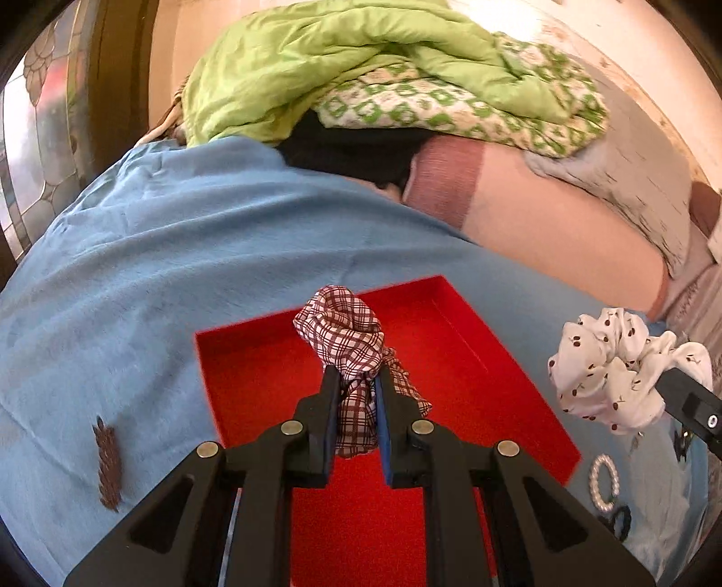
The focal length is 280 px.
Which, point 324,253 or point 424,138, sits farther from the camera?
point 424,138

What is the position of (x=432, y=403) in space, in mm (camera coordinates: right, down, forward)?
(60, 84, 212)

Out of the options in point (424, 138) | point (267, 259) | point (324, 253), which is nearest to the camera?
point (267, 259)

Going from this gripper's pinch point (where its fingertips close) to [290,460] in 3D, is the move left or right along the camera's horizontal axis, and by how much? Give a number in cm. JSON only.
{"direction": "left", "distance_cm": 2.0}

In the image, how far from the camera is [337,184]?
382mm

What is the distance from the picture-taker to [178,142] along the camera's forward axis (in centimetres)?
39.5

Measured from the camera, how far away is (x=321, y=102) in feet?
1.294

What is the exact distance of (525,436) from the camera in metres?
0.199

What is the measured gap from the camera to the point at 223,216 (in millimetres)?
279

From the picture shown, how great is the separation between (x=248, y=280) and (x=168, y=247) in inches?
4.07

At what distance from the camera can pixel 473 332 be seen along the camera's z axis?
25.4 centimetres

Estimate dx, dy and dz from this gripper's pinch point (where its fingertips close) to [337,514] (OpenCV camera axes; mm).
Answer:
(-13, 99, 7)

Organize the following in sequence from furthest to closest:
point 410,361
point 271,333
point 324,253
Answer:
point 324,253 > point 410,361 > point 271,333

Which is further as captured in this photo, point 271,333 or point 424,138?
point 424,138

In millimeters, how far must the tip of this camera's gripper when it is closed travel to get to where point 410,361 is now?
117

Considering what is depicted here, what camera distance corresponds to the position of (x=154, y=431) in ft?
0.450

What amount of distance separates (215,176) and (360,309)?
356mm

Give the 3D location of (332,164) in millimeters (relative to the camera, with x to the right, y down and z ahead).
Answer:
(-46, -235, 433)

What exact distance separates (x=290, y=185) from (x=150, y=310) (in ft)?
0.759

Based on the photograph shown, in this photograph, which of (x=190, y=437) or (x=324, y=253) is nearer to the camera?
(x=190, y=437)

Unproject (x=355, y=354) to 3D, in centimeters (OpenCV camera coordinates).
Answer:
(-0.2, 2.2, 11.4)

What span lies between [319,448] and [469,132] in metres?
0.487

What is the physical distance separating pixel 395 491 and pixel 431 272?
10.11 inches

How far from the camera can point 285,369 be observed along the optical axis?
0.201 meters

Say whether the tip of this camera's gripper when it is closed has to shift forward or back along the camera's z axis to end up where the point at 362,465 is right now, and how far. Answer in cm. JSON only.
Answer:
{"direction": "forward", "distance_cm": 3.5}

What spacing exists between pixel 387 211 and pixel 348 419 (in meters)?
0.340

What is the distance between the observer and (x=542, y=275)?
0.435 meters
